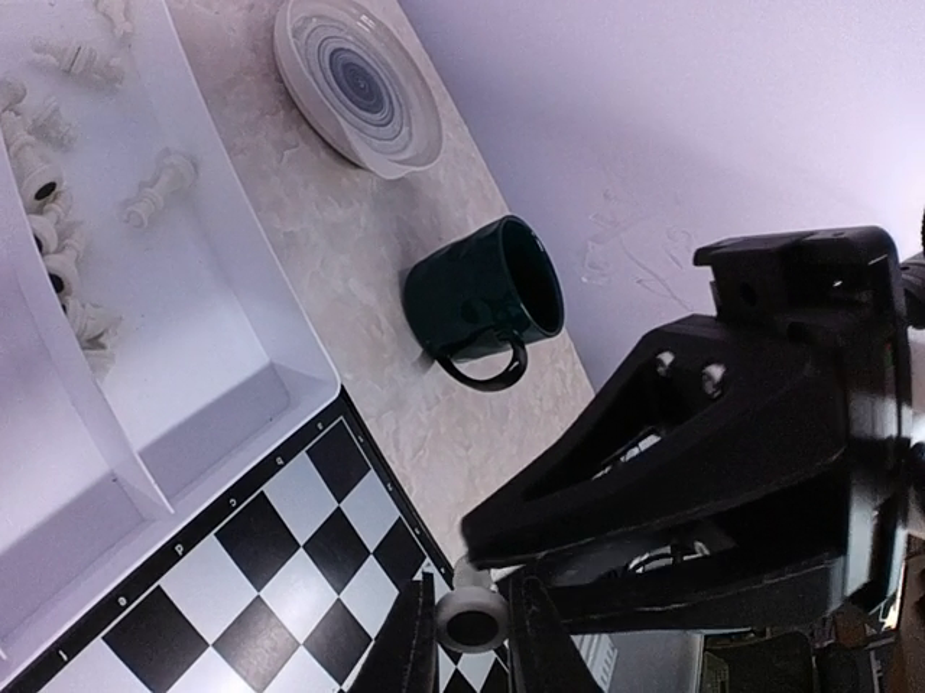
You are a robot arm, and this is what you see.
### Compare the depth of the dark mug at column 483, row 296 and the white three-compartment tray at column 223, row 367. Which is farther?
dark mug

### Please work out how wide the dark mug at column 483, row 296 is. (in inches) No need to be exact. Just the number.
4

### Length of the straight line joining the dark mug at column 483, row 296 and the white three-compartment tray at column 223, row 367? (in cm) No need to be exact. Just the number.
17

